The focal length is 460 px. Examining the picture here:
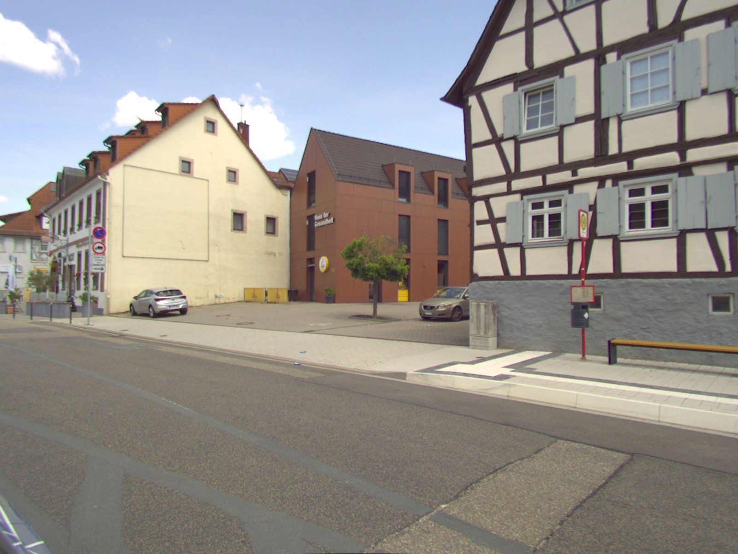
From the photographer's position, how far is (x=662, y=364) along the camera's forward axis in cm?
916

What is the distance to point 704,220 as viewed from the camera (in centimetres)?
873

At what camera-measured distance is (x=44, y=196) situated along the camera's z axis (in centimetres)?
5816

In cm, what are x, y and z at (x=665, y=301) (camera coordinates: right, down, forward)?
(581, 47, 911)

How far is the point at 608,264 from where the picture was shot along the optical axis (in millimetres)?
9781

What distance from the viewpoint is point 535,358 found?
1020 cm

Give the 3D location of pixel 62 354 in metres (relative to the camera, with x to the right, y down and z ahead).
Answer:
(-8.06, 1.98, 11.97)

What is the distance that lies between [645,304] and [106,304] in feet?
85.0

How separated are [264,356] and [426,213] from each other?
22.5 m

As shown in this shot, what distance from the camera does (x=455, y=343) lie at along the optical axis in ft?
45.1

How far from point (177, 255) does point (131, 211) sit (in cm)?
359

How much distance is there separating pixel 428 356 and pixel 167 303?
1635 cm

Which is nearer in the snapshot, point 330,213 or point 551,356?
point 551,356

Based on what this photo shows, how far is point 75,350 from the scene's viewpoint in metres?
13.3

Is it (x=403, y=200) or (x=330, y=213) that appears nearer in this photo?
(x=330, y=213)

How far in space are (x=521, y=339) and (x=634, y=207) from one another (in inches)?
146

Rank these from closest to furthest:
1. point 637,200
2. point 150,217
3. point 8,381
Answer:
point 8,381 < point 637,200 < point 150,217

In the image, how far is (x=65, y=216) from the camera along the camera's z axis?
110 ft

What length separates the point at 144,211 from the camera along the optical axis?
27.1 m

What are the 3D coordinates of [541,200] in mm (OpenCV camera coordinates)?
(4022, -1724, 10778)

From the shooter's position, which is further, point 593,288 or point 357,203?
point 357,203

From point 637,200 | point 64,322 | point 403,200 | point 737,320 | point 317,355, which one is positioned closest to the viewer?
point 737,320

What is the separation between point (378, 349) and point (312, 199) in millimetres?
20786
